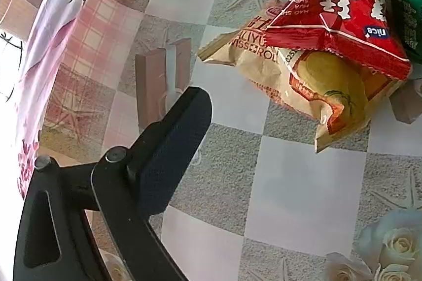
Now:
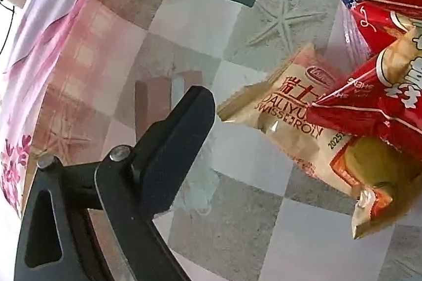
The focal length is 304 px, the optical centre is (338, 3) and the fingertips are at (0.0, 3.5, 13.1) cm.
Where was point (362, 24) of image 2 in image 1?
out of view
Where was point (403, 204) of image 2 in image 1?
[362, 119]
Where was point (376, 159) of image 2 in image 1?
[327, 73]
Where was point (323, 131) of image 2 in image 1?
[279, 52]
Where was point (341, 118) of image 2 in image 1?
[291, 37]
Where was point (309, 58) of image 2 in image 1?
[271, 4]
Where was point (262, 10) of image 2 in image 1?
out of view
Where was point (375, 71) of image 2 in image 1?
out of view
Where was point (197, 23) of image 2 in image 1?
[184, 1]
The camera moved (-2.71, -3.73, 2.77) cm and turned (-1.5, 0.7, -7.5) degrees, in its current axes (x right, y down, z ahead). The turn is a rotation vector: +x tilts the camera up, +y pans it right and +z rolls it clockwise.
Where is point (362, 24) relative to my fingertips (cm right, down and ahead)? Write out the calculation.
In image 1: out of view, so can't triangulate
Depth: about 13.3 cm
Right of the camera = (x - centre x) * depth / focal length = (362 - 338) * 13.3 / 304 = 1.1 cm
Down from the camera = (y - centre y) * depth / focal length = (24 - 3) * 13.3 / 304 = 0.9 cm
From the fingertips = (right, down, depth) - fingertips = (1.1, 0.9, 13.3) - (0.0, 3.5, 13.1) = (1.1, -2.6, 0.2) cm
Between the fingers? no
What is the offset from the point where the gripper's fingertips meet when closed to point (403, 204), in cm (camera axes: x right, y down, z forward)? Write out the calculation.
In image 1: (362, 119)
Lens distortion: too large to triangulate
Depth: about 11.2 cm
Right of the camera: about 2.9 cm
Down from the camera: about 9.0 cm
From the fingertips = (right, down, depth) - fingertips = (2.9, 9.0, 11.2) - (0.0, 3.5, 13.1) = (2.9, 5.5, -1.9) cm
Between the fingers? no
